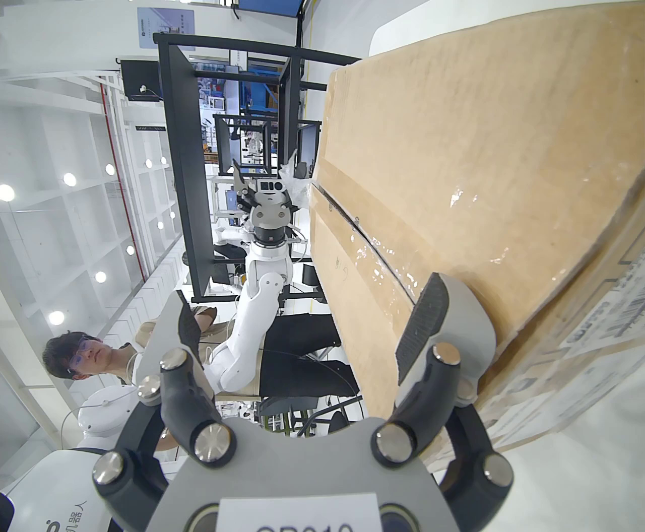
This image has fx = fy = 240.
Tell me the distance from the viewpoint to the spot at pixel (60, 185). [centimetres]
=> 352.4
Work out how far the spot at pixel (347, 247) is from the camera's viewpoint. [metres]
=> 0.209
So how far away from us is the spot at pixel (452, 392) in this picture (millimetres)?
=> 65
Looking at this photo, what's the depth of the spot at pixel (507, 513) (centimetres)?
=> 22.8
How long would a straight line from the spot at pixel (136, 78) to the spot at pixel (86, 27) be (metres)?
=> 0.736
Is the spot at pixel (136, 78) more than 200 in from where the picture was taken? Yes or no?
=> No
